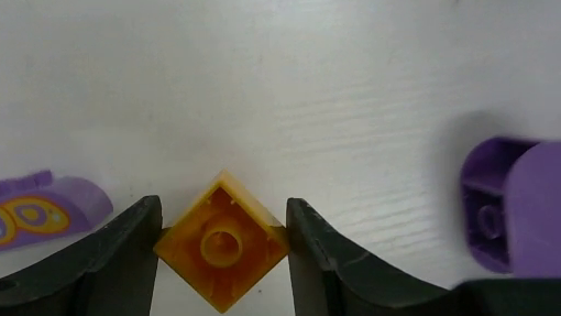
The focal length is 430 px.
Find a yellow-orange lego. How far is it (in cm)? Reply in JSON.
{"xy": [227, 241], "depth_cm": 14.0}
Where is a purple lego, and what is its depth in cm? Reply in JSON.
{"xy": [36, 208], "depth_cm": 15.0}
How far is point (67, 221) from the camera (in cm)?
15.1
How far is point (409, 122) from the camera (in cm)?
18.4
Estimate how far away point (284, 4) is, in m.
0.176
